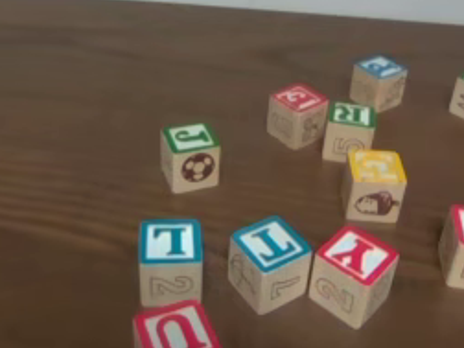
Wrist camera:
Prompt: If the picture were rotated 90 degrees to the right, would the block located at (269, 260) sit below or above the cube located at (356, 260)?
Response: above

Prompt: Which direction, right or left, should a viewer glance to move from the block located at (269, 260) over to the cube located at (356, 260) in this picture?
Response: right

